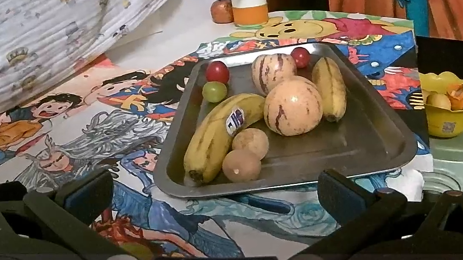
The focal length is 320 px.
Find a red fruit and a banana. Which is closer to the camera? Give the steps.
Red fruit: pixel (217, 70), depth ≈ 39.7 cm
Banana: pixel (238, 112), depth ≈ 27.5 cm
Comparison: 27.5 < 39.7
Answer: banana
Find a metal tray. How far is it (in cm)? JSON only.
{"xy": [370, 140], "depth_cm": 23.9}
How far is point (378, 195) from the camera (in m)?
0.084
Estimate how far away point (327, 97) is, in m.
0.277
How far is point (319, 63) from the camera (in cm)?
31.8
